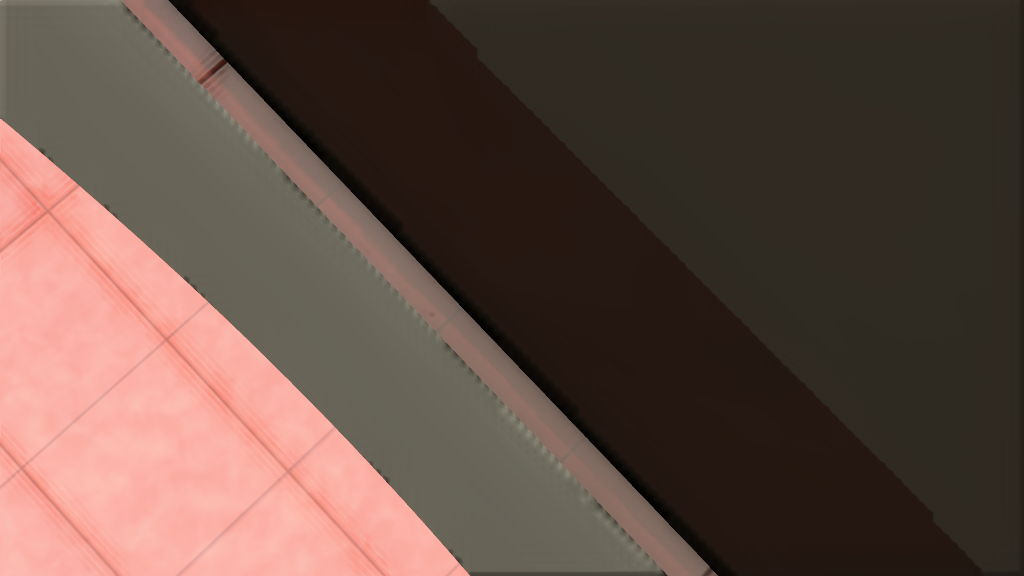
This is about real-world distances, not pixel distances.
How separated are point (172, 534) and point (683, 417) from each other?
1052 mm

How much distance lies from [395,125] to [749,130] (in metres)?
0.269

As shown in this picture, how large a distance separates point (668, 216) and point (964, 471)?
0.079 metres

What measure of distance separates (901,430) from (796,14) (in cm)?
10.2

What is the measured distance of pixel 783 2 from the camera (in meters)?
0.081

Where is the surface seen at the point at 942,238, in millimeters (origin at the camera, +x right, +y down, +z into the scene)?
(57, -7, 90)

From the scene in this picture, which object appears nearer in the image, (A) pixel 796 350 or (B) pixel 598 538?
(B) pixel 598 538

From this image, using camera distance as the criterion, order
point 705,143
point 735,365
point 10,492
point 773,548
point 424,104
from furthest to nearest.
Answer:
1. point 10,492
2. point 773,548
3. point 424,104
4. point 735,365
5. point 705,143

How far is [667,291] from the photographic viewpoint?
200mm

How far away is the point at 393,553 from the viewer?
111.6cm

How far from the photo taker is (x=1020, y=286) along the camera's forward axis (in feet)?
0.281

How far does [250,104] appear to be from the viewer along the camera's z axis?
1.193 meters

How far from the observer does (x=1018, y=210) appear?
77mm

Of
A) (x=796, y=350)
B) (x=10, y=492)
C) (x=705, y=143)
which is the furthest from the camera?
(x=10, y=492)

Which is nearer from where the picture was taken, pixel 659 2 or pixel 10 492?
pixel 659 2

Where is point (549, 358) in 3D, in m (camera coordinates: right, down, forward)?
(0.034, 0.065, 0.630)

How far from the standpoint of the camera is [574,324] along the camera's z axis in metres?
0.376

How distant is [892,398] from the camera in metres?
0.137

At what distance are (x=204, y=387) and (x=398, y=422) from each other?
4.012 ft

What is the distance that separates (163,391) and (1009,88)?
124.5 centimetres

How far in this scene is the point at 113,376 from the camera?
112.7 cm

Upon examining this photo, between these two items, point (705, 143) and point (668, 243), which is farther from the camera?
point (668, 243)

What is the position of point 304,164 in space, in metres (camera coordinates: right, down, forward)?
(-0.359, -0.214, 1.186)
